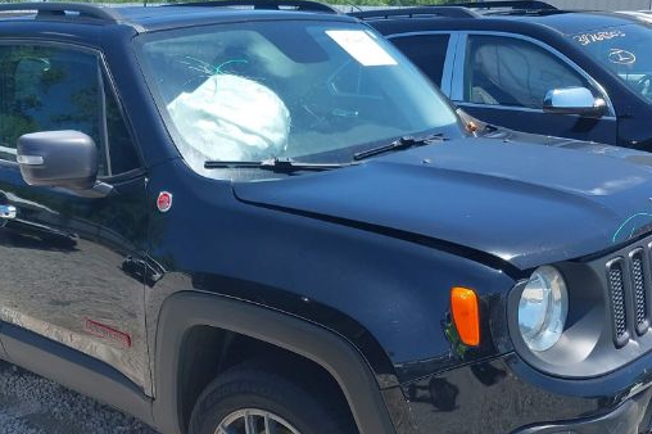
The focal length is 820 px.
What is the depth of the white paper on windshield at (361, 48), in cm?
383.0
